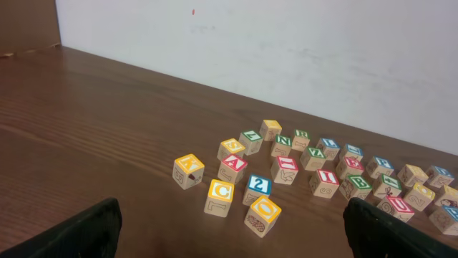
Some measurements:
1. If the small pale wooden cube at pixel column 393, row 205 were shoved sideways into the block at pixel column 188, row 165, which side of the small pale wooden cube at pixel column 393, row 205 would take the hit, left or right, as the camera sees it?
Left
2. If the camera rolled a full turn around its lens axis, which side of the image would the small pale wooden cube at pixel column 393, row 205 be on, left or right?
Right
